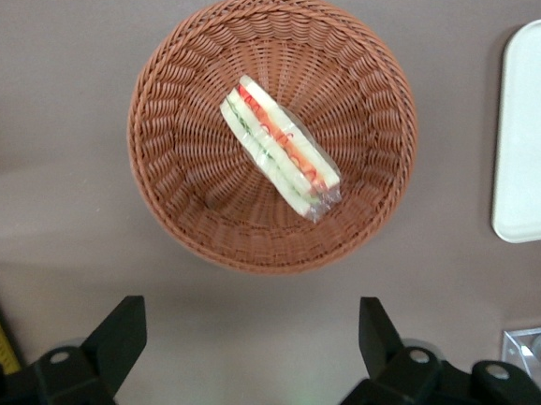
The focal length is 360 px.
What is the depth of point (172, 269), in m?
0.474
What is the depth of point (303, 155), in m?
0.315
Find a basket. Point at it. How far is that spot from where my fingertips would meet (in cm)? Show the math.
Where the fingertips would meet: pixel (255, 301), depth ≈ 16.3 cm
Basket: pixel (168, 190), depth ≈ 39.6 cm
Forward = object depth − fingertip depth = 39.6 − 16.3 = 23.3 cm
Right of the fingertips ≈ -11.3 cm
Down from the fingertips ≈ -4.7 cm
Total distance = √(forward² + right² + down²) = √(23.3² + (-11.3)² + (-4.7)²) = 26.3 cm
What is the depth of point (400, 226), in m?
0.463
